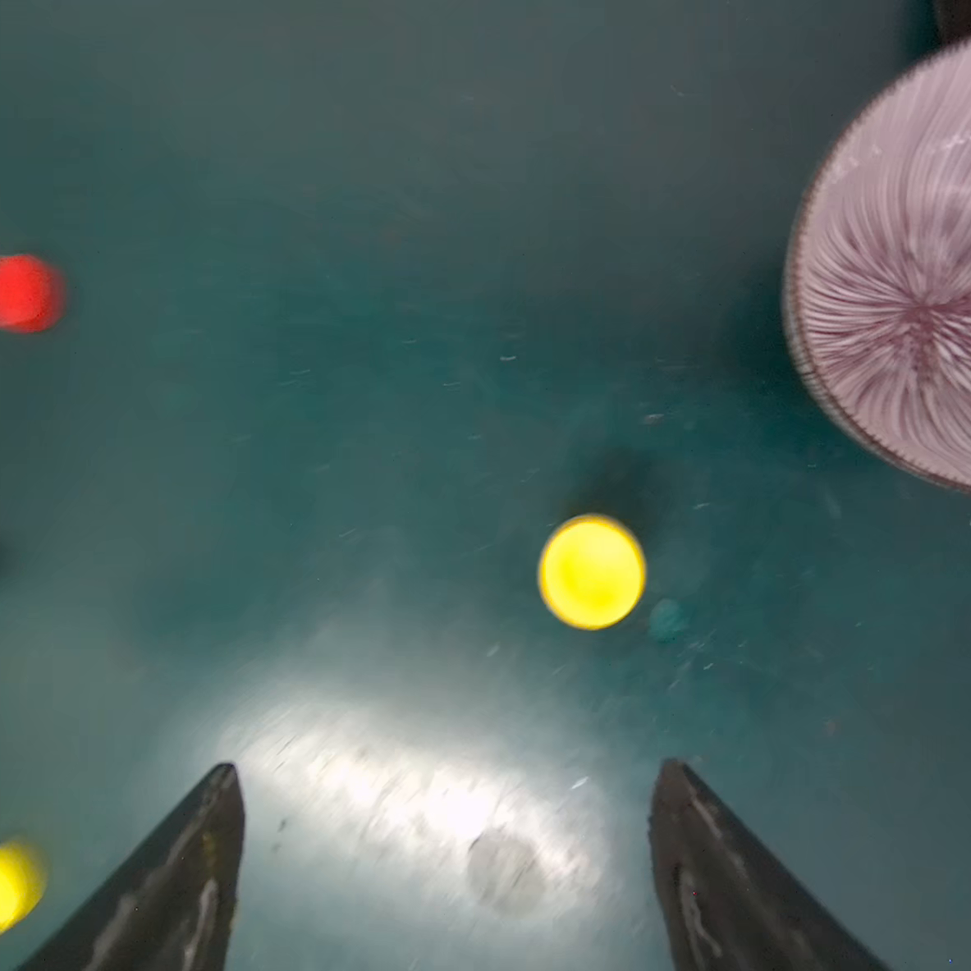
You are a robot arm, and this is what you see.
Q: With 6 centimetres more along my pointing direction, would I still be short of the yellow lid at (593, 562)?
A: yes
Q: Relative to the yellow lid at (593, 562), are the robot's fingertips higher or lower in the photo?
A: lower
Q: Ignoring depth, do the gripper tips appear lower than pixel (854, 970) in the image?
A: no
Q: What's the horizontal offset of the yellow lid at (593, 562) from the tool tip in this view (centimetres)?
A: 5.1 right
